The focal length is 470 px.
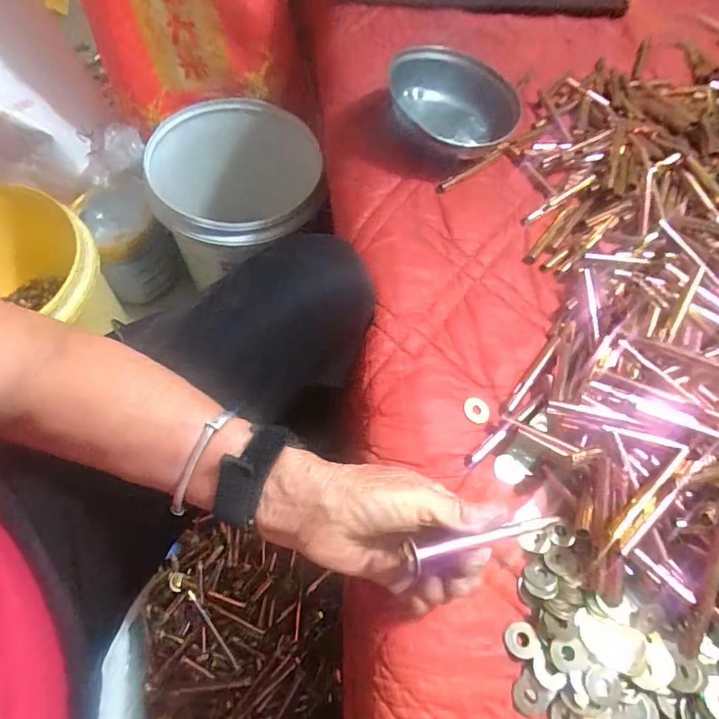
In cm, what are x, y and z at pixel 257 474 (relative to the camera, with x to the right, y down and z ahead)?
(-6.0, 6.8, 27.9)

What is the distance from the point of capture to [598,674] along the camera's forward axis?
29.6 centimetres

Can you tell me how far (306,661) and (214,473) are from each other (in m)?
0.393

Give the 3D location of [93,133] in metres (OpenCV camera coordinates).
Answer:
(-0.471, -0.400, 0.838)

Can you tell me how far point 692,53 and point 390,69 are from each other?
15.38 inches

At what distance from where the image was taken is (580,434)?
356mm

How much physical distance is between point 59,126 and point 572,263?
87.2 centimetres

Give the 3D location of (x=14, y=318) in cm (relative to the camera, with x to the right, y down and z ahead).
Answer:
(-21.7, -2.6, 29.8)

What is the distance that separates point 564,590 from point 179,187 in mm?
792

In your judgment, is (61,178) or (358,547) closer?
(358,547)

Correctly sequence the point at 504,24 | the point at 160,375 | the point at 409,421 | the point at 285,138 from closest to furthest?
the point at 160,375
the point at 409,421
the point at 504,24
the point at 285,138

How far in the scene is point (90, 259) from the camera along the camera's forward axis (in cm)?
66.1

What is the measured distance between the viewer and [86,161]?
85.0 cm

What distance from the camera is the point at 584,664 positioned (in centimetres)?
29.8

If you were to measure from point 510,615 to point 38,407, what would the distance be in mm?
327

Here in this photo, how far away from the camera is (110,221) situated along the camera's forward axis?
84.3cm

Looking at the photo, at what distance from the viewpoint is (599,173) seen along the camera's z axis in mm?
484

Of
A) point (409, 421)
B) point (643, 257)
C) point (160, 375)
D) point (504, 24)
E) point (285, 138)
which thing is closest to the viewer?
point (160, 375)

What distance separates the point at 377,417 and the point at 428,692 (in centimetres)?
18.3

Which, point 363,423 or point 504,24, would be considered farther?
point 504,24

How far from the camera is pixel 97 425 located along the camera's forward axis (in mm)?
282

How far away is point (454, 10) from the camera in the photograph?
2.033 feet
